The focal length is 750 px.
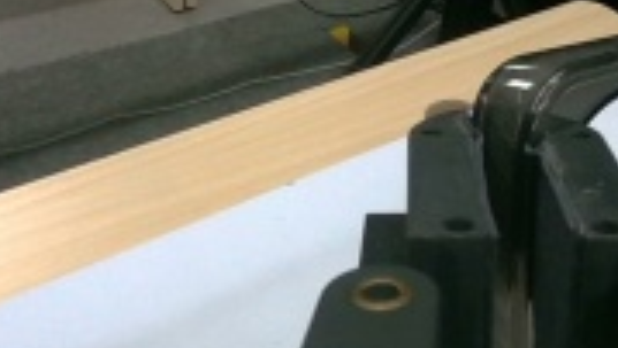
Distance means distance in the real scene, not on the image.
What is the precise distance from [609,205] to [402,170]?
0.39m

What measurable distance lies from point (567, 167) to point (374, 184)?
369 millimetres

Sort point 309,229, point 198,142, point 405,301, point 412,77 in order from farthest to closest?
point 412,77, point 198,142, point 309,229, point 405,301

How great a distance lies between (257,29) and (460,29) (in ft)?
1.61

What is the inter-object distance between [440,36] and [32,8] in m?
0.94

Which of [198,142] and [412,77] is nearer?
[198,142]

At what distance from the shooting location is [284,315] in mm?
386

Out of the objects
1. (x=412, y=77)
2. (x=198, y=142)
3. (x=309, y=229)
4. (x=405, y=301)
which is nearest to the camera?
(x=405, y=301)

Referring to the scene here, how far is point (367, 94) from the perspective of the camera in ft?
1.82

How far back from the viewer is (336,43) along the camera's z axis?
176.7 centimetres

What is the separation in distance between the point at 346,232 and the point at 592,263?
13.94 inches

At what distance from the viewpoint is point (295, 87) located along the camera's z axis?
1635 millimetres

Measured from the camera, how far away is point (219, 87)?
1.63 meters

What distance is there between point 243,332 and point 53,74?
139.1 cm

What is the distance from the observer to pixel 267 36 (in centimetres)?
178.1

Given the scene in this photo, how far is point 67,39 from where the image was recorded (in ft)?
5.71

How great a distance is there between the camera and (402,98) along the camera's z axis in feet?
1.81

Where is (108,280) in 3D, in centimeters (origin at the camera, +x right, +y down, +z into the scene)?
(-9.7, 5.3, 40.1)

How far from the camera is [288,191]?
1.477 feet

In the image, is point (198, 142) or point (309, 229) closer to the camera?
point (309, 229)

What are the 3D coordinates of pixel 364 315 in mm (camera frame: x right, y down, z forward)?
(5, 13, 69)

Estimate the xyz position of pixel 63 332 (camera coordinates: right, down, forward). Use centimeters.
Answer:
(-11.1, 7.3, 37.7)
